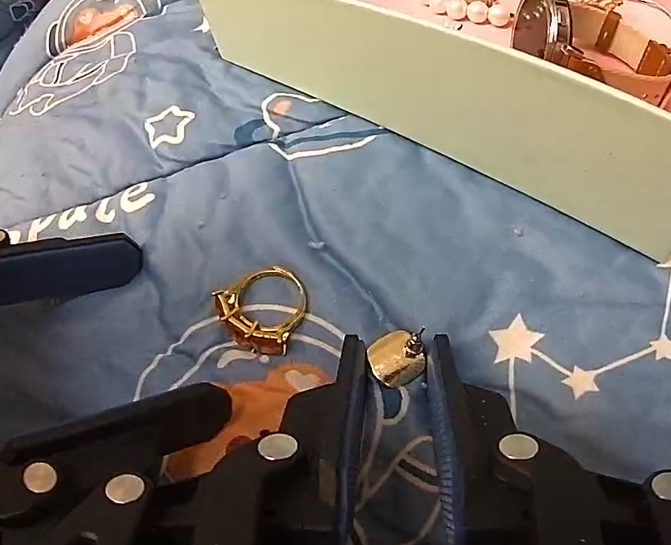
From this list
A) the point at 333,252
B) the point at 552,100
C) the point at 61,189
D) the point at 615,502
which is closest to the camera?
the point at 615,502

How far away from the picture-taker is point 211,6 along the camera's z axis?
0.597ft

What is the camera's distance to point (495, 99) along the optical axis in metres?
0.121

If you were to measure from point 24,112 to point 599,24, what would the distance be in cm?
27.1

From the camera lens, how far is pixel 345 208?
0.498ft

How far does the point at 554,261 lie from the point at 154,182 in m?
0.137

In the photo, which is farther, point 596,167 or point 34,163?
point 34,163

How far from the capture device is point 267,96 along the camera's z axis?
186 millimetres

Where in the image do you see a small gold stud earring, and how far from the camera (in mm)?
(395, 368), 121 mm

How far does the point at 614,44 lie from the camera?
16.3 cm

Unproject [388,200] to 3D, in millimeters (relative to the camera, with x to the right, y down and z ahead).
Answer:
(16, -22, 150)

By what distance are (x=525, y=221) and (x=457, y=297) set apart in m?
0.032

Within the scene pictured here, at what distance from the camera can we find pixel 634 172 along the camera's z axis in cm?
10.6

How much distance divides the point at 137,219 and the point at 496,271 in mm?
120

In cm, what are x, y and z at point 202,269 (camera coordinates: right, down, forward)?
(-4.1, 0.0, 14.9)

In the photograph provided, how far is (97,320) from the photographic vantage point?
0.146 meters

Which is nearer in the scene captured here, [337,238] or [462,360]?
[462,360]

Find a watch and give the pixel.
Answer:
(583,37)

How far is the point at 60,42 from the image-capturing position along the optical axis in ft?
0.800
